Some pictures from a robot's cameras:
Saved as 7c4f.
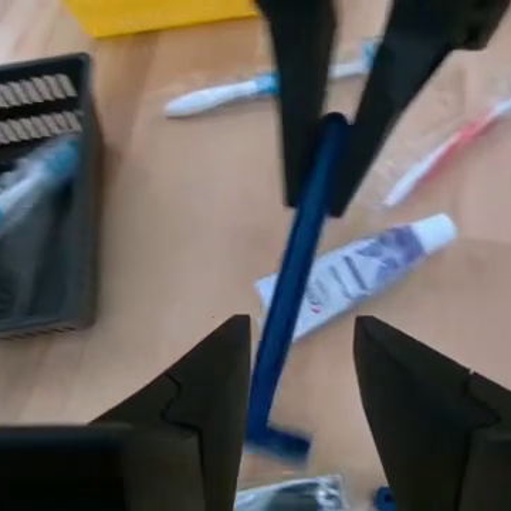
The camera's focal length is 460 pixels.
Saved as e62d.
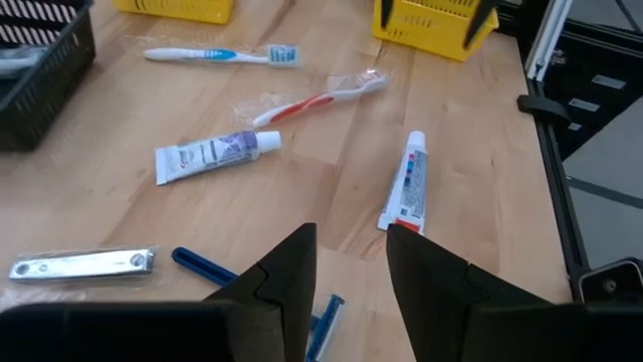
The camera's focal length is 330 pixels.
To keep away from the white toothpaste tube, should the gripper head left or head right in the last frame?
Right.

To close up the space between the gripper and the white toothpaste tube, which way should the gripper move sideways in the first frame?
Right.

